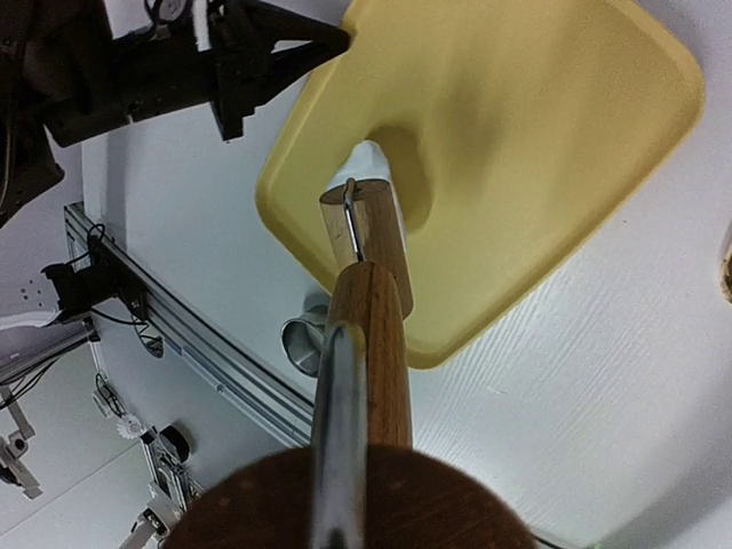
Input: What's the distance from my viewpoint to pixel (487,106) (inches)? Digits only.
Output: 8.9
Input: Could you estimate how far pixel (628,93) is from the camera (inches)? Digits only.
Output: 6.9
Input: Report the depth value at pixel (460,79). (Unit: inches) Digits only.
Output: 9.0
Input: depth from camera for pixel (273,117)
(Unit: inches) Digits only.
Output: 12.4
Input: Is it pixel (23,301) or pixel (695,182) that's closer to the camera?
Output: pixel (695,182)
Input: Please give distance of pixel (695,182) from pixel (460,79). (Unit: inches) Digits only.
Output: 6.4
